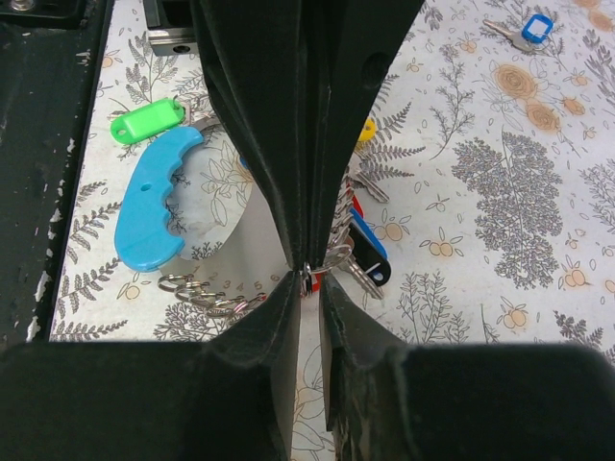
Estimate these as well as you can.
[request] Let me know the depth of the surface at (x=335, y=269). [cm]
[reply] 23.0 cm
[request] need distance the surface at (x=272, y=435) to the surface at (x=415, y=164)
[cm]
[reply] 23.4 cm
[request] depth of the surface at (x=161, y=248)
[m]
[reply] 0.178 m
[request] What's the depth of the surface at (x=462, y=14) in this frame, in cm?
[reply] 35.3 cm
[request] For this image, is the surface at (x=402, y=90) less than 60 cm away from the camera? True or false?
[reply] true
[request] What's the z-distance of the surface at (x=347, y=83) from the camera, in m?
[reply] 0.095 m
